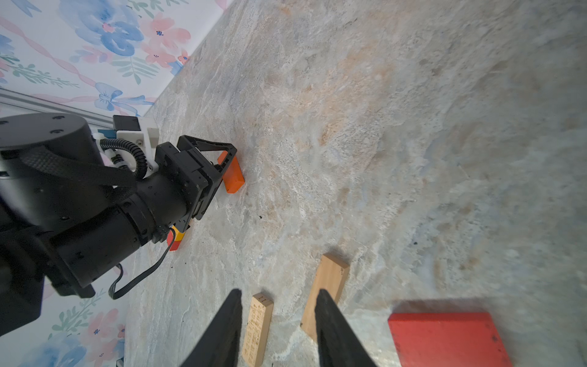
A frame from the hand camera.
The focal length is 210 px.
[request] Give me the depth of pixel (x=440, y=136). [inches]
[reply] It's about 6.2 in away.
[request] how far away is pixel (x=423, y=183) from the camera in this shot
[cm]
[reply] Pixel (x=423, y=183) sits about 16.3 cm away.
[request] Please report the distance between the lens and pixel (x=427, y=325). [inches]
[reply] Somewhere near 5.6 in.
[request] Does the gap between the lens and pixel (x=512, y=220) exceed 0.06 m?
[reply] yes
